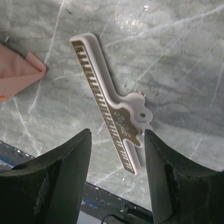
Operator: side-to-side offset of the white clip at (111,110) from fingertips
I need it in millimetres.
Robot: 6 millimetres to the left.
Operator: Guess how far the white clip at (111,110) is from the lens. I need it in millimetres.
Robot: 158 millimetres.
